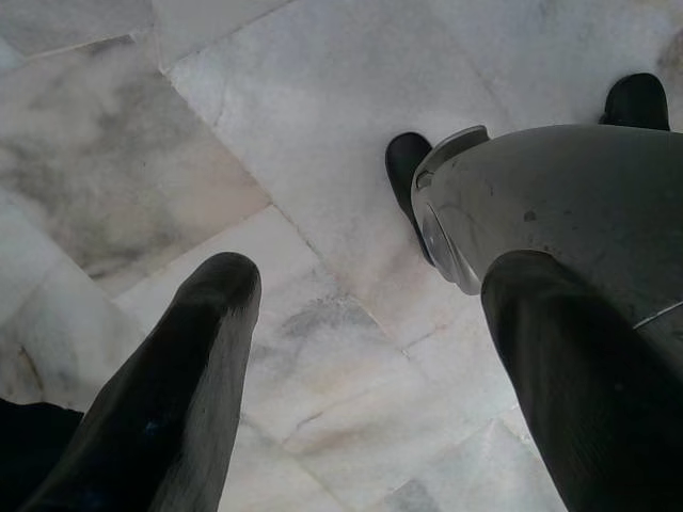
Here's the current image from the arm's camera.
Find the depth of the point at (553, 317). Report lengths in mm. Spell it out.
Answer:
Seventy-four millimetres.
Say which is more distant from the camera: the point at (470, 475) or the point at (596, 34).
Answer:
The point at (470, 475).
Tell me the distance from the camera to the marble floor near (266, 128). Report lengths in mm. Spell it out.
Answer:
Five hundred sixty-one millimetres.
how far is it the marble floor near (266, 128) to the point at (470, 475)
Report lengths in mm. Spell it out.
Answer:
Six hundred twenty-four millimetres.
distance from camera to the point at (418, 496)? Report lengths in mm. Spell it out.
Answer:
Seven hundred sixteen millimetres.
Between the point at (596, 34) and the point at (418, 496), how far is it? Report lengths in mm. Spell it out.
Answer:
Seven hundred twenty-four millimetres.
